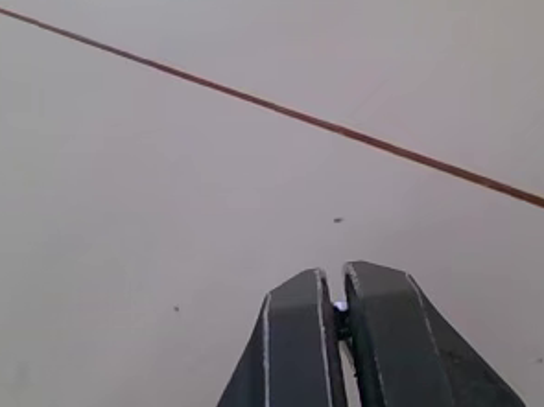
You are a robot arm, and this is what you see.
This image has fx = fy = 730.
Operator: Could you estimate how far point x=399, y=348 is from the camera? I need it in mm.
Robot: Approx. 74 mm
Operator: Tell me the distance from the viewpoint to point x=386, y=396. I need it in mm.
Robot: Approx. 68 mm
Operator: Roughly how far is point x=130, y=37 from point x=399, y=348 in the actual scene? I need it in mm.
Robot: Approx. 174 mm
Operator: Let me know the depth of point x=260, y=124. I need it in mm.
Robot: Approx. 189 mm
